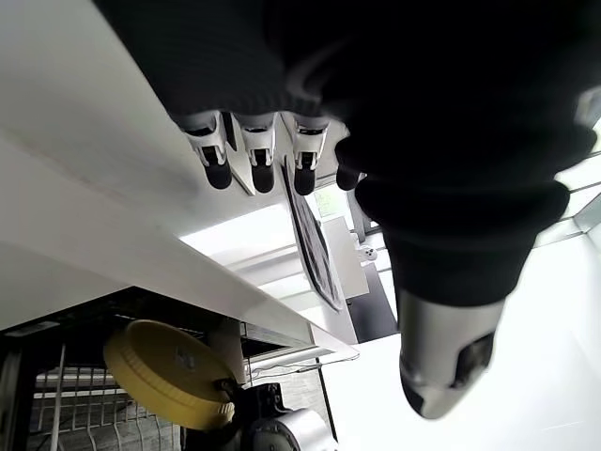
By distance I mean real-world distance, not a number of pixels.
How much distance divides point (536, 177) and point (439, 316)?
0.122ft

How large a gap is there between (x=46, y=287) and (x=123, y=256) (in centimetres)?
10.4

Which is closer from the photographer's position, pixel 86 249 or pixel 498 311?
pixel 498 311

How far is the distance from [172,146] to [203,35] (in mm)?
89

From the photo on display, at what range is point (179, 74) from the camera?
7.2 centimetres

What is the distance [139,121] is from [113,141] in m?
0.020

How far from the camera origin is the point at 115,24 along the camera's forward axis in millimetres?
60

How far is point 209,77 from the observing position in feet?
0.238

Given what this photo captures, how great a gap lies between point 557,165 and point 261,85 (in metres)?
0.066

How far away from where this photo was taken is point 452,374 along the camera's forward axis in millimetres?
81

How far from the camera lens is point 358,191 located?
0.069 meters

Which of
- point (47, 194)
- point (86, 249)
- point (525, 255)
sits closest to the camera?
point (525, 255)

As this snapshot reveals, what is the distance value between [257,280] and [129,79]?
14.5cm

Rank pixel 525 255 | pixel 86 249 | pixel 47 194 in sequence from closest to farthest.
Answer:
pixel 525 255
pixel 47 194
pixel 86 249

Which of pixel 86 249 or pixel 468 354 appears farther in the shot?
pixel 86 249

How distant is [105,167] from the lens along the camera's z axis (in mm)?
100

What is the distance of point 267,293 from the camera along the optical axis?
239mm

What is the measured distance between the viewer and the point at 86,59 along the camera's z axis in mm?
95

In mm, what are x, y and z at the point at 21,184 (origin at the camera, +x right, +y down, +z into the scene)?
(-86, -18, 89)

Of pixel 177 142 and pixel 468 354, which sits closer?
pixel 468 354

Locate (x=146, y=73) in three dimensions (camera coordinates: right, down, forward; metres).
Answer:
(-0.038, -0.041, 0.071)

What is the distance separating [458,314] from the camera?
7.2cm

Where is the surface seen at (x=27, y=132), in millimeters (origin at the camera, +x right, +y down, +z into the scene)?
(-72, -29, 76)
